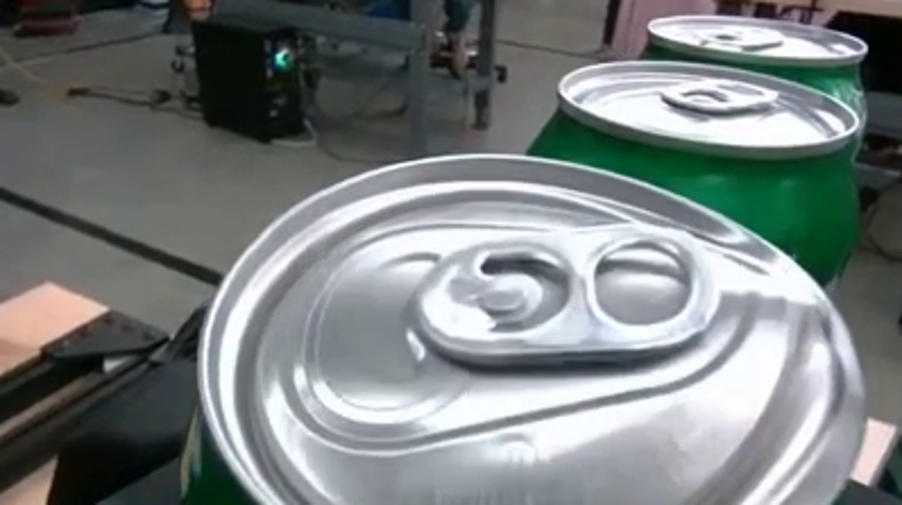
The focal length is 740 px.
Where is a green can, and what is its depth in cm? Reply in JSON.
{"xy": [721, 134], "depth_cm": 12.5}
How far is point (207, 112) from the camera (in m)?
3.360
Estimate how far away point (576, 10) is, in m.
4.945
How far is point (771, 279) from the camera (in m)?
0.079
